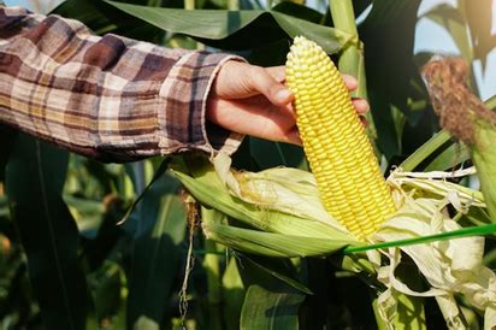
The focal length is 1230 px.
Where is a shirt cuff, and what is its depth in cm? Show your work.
Location: (193, 106)
Opposite edges: (192, 149), (194, 52)
Span in the image = √((194 - 192)² + (149 - 52)²) = 97 px
Physical span ≈ 8.8 cm
Distance = focal length · physical span / span in the image = 1230 · 8.8 / 97 = 111.6 cm
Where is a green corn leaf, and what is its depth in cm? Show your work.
Location: (201, 24)
Opposite edges: (54, 10), (353, 39)
Span in the image = √((353 - 54)² + (39 - 10)²) = 300 px
Physical span ≈ 30.0 cm
Distance = focal length · physical span / span in the image = 1230 · 30.0 / 300 = 123.0 cm
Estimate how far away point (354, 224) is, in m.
1.029
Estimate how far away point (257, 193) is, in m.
1.055
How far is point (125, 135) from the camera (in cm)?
114.1
